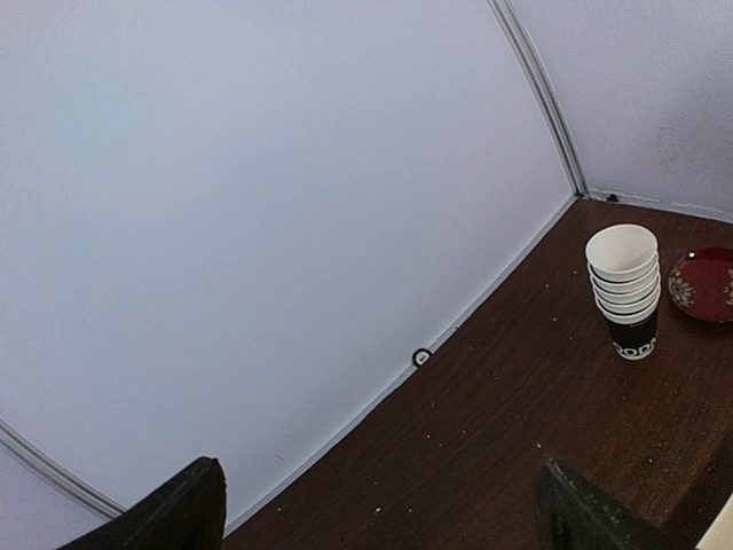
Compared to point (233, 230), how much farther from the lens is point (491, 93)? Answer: Around 13.2 cm deeper.
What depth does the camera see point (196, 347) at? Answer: Its depth is about 55.0 cm.
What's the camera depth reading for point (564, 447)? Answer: I'd estimate 42.7 cm.
